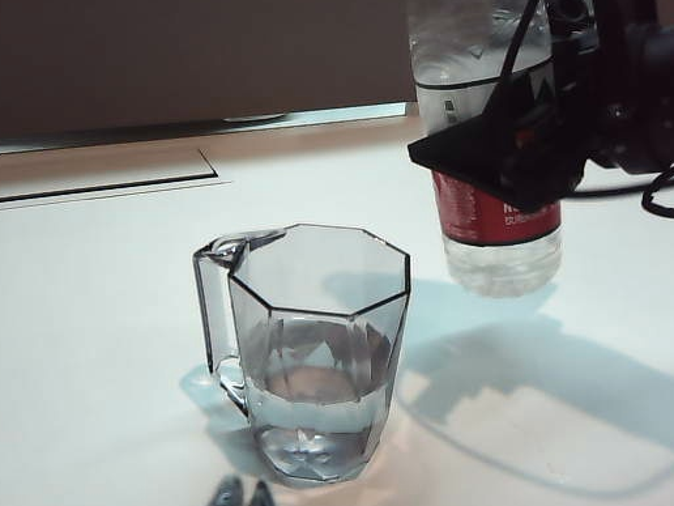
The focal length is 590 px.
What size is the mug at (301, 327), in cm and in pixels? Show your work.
True span ≈ 12.2 cm
Opposite edges: (301, 224), (301, 480)
Span in the image = 480 - 224 = 256 px
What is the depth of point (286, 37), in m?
0.688
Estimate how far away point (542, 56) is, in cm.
27.2
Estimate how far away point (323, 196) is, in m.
0.577
